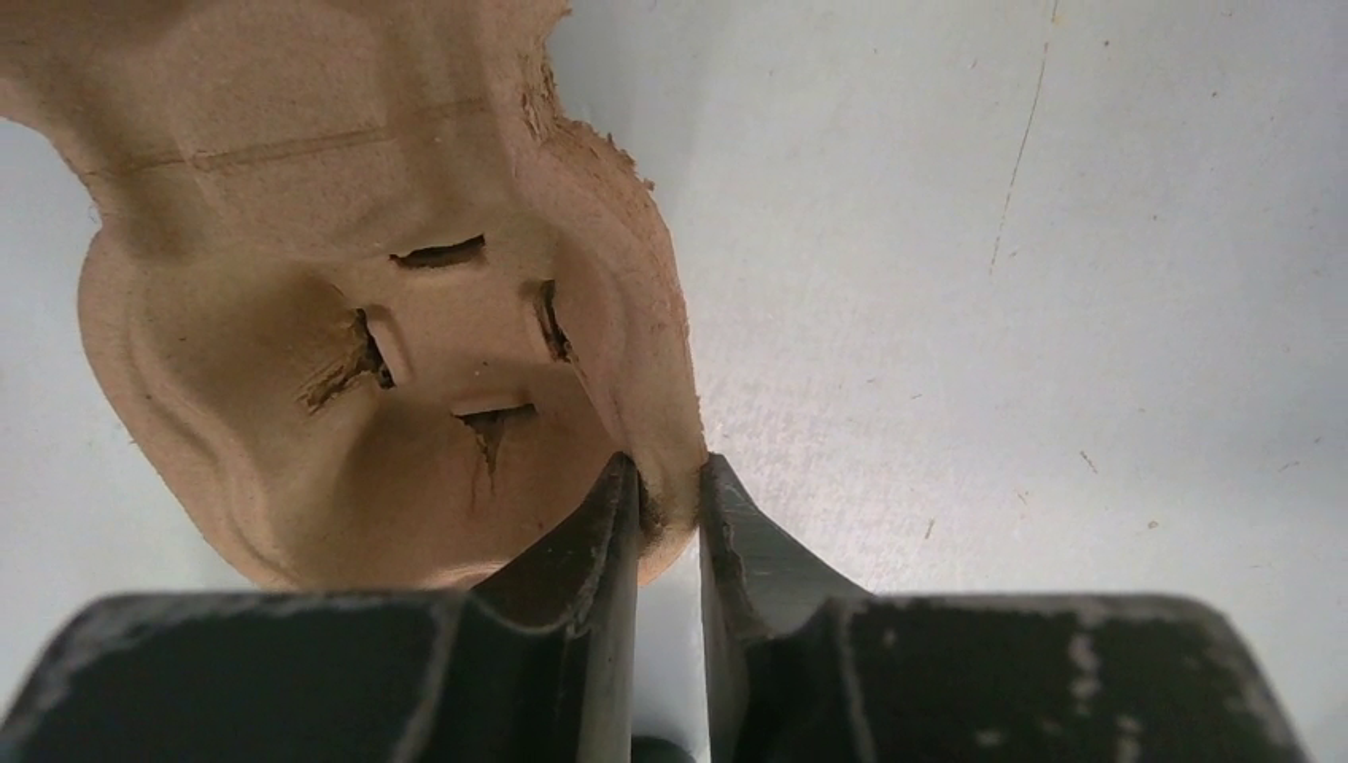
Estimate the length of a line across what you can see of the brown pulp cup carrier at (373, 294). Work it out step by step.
True size ≈ 9.8 cm
Opposite edges: (80, 294), (679, 294)
Size in the image = 679 − 80 = 599 px
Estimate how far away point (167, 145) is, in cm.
9.9
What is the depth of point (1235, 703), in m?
0.030
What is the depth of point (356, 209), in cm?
10.9
